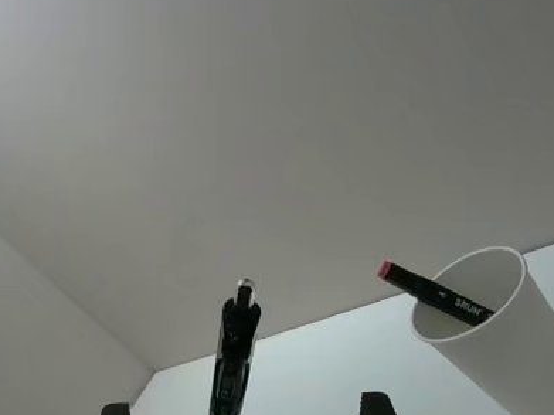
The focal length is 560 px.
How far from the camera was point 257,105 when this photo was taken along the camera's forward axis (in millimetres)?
591

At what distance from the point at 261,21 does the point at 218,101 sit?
4.29 inches

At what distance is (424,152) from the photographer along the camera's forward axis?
1.811 ft

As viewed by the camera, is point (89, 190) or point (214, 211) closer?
point (214, 211)

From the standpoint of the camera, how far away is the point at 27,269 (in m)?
0.979

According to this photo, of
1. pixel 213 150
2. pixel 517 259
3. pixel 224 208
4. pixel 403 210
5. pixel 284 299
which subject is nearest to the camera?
pixel 517 259

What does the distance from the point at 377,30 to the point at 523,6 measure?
4.37 inches

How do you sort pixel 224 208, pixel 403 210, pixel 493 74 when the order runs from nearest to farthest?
1. pixel 493 74
2. pixel 403 210
3. pixel 224 208

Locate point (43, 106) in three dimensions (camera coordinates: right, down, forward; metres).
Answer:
(-0.306, -0.132, 0.719)

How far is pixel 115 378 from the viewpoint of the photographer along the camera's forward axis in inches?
39.95

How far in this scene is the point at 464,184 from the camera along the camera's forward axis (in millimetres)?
558

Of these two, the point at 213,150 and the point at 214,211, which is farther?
the point at 214,211

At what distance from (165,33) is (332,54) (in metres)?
0.177

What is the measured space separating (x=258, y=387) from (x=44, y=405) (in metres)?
0.413

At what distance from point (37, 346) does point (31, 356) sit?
2.1cm

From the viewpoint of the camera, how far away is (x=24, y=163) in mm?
822

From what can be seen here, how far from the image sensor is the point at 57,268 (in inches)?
39.89

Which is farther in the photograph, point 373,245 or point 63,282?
point 63,282

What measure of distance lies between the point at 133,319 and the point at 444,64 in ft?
2.458

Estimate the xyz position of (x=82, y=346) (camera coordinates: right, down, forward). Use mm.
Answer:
(-360, 257, 995)

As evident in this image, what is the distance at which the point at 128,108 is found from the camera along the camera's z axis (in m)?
0.665

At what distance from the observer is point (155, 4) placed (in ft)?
1.832

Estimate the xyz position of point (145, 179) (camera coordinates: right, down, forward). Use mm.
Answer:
(-175, -37, 735)
